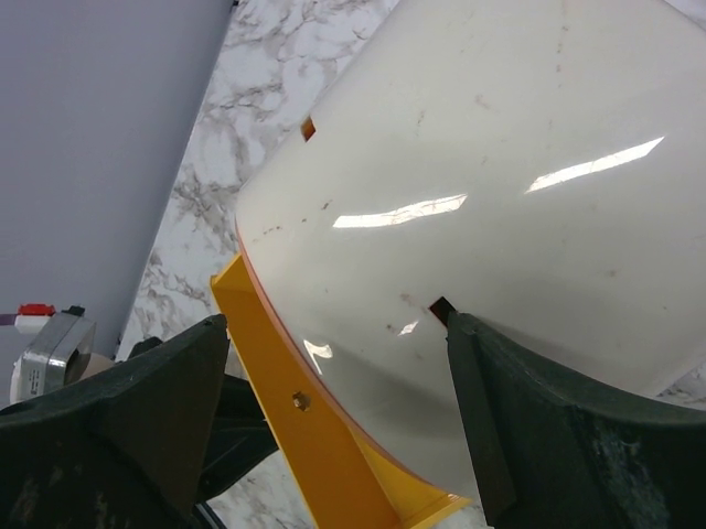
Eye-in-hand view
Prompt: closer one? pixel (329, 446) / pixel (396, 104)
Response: Pixel (396, 104)

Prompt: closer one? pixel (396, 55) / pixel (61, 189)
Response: Pixel (396, 55)

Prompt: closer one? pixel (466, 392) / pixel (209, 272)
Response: Pixel (466, 392)

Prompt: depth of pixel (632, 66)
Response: About 12.3 cm

